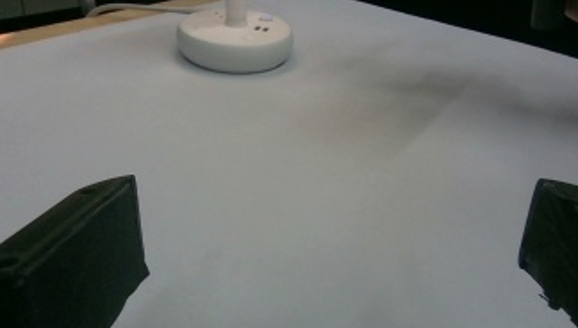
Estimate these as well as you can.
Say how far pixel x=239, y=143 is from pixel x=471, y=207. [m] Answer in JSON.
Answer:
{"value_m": 0.163}
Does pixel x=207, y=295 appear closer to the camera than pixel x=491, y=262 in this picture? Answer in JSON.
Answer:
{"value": true}
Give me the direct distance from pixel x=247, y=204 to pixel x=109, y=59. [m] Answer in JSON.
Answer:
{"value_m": 0.241}
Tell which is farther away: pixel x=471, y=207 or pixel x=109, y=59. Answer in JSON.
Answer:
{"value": "pixel x=109, y=59"}
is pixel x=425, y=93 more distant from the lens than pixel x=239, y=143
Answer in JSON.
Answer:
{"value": true}
